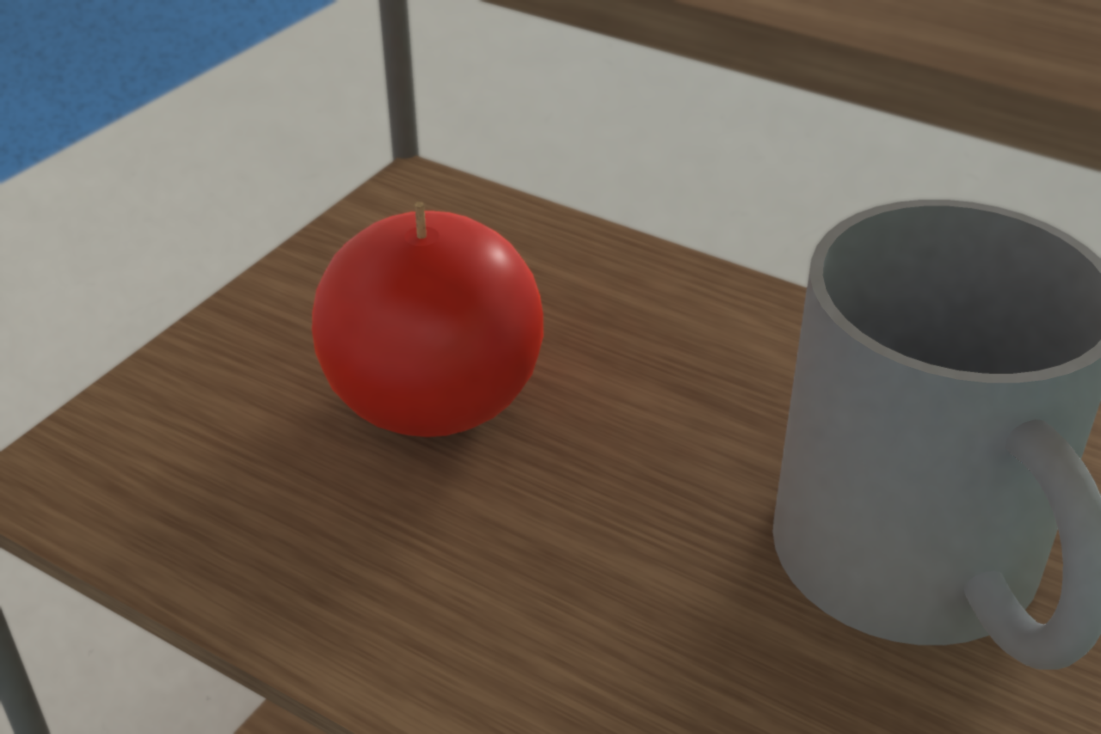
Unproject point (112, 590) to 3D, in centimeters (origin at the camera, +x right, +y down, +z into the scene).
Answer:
(-11.3, 5.8, 35.8)

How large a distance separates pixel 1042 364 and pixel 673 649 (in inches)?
4.61

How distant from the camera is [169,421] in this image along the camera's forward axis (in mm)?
408

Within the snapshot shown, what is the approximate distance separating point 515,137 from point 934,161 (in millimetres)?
279

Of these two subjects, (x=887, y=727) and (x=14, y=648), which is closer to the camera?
(x=887, y=727)

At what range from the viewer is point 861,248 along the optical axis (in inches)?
13.45

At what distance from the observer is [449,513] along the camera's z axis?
1.242ft

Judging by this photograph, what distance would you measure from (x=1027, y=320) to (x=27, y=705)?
0.32 metres

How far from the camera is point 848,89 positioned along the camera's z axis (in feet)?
0.52

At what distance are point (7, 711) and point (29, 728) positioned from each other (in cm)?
1.0

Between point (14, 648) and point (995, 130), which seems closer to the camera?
point (995, 130)

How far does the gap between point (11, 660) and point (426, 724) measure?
16.9 cm

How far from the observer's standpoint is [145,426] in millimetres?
406

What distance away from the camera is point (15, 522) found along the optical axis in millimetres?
377

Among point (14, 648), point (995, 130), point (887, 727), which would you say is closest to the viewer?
point (995, 130)

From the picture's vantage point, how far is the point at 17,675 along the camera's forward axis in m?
0.43

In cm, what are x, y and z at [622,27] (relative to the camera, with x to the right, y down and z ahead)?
(0.9, -4.2, 17.2)

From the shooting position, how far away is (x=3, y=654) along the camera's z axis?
1.382 feet

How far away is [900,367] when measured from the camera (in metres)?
0.29

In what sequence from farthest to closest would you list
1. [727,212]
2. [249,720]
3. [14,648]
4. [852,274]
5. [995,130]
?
[727,212], [249,720], [14,648], [852,274], [995,130]

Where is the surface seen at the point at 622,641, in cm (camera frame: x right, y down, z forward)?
(1.8, 6.8, 34.4)

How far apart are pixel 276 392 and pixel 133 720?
229 millimetres

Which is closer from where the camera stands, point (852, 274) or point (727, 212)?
point (852, 274)
